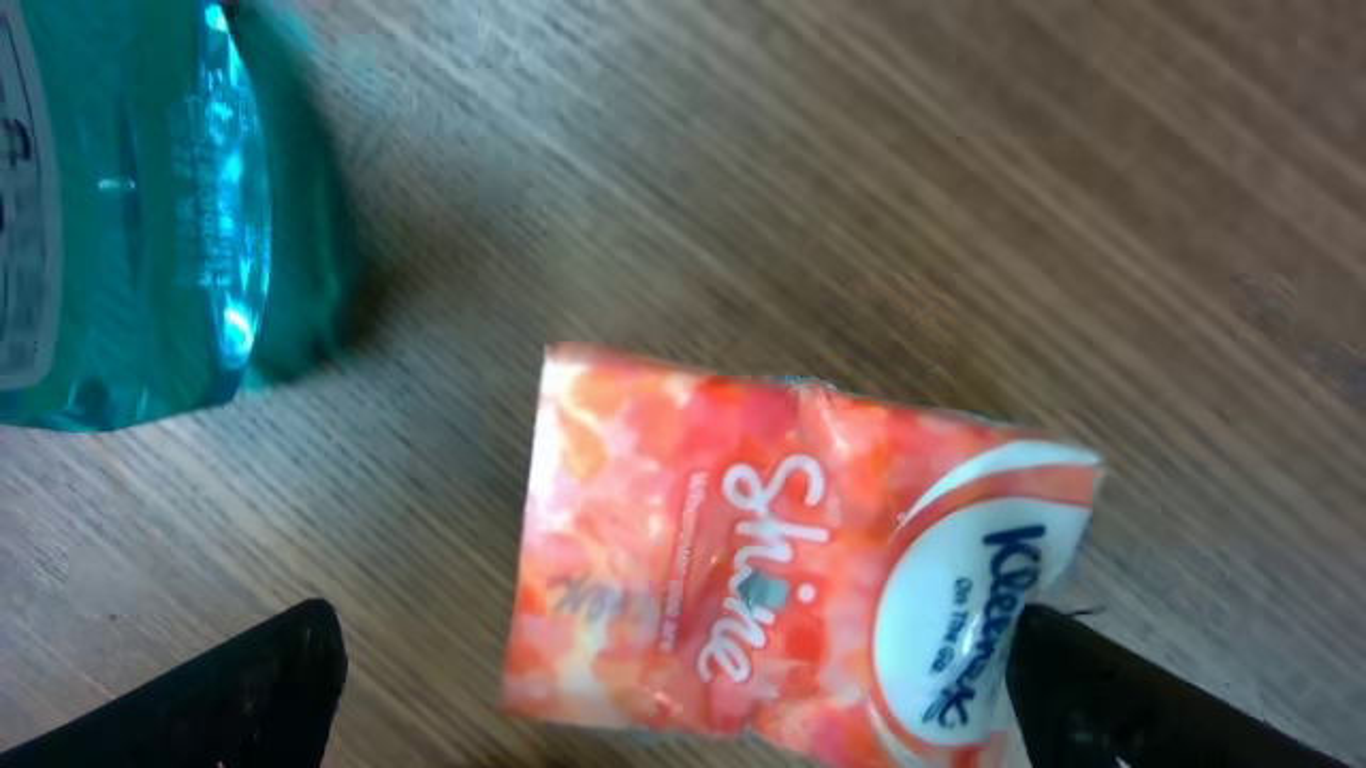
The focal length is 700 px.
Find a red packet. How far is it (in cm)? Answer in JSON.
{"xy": [795, 536], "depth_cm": 8.9}
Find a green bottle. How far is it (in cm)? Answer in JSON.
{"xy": [150, 182], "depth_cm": 10.2}
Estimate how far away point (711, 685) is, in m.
0.09
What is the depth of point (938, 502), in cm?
8.6
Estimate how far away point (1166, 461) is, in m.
0.11
